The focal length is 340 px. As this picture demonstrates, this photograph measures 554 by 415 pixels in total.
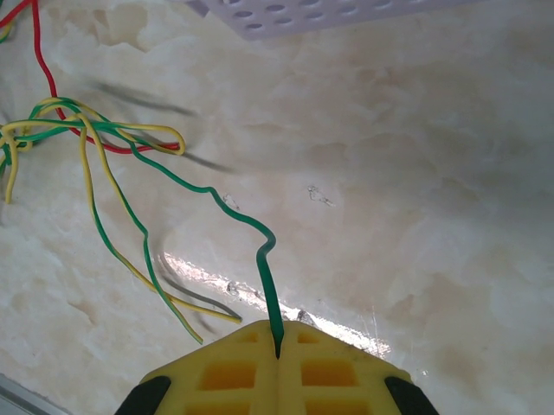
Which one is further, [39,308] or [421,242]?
[39,308]

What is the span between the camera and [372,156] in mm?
179

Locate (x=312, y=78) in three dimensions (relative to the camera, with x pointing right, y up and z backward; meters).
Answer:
(0.019, 0.072, -0.183)

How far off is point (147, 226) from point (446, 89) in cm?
18.8

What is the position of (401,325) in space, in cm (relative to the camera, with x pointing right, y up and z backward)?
(6.8, -6.2, -18.5)

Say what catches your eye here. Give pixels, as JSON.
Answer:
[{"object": "green cable", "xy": [268, 287]}]

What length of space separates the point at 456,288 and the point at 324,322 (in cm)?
7.3

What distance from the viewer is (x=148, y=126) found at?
20.7 centimetres

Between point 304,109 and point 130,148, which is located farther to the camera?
point 130,148

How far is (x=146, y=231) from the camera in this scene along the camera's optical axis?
0.719 feet

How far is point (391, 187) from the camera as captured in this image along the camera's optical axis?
17.8cm

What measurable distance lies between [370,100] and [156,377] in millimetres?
160

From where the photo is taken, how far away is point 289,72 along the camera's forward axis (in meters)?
0.18

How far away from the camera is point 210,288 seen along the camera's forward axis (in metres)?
0.21

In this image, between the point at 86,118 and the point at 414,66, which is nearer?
the point at 414,66

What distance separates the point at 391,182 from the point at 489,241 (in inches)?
2.21

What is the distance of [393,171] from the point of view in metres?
0.18

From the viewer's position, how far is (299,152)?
0.19 meters
